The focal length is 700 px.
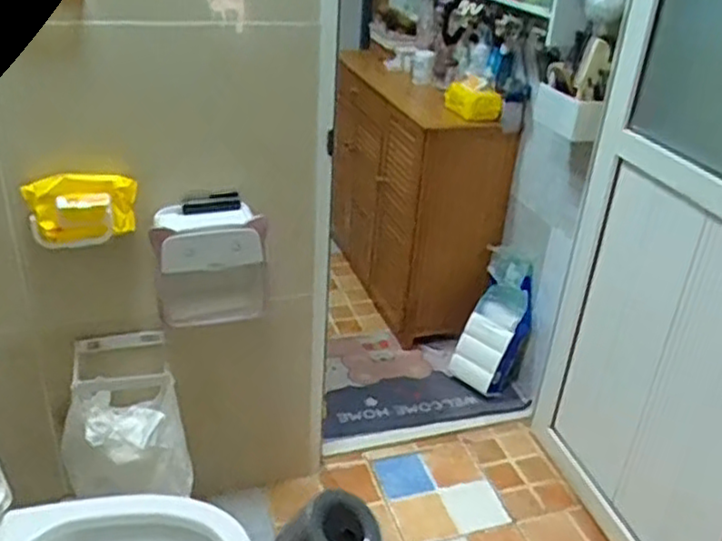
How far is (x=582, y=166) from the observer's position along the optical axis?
69.40 inches

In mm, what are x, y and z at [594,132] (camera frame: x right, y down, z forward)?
(556, -330, 1666)

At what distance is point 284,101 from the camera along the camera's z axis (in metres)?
1.35

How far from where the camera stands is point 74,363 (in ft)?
4.56

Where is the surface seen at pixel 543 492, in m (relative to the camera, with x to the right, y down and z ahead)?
(0.460, 0.560, 1.764)

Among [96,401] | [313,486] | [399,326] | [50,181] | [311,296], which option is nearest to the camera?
[50,181]

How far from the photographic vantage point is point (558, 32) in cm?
193.5

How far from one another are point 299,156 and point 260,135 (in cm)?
9.2

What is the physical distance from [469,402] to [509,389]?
0.425 ft

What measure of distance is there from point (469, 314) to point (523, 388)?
0.27 metres

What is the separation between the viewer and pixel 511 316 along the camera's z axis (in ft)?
6.57

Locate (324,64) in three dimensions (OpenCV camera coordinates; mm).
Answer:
(-68, -387, 1315)

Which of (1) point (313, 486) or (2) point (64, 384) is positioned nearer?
(2) point (64, 384)

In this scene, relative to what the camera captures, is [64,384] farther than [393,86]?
No

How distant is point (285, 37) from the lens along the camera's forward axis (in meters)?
1.30

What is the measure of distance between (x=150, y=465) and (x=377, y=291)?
3.504ft

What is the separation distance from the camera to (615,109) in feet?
5.08

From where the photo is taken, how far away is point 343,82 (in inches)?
98.67

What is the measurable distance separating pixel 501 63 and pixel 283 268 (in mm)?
1067

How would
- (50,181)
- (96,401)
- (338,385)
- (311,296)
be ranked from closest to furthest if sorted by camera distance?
(50,181)
(96,401)
(311,296)
(338,385)

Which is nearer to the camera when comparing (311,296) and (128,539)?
(128,539)

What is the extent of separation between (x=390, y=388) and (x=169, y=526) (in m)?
0.95

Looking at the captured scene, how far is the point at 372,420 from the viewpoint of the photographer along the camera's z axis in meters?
1.95
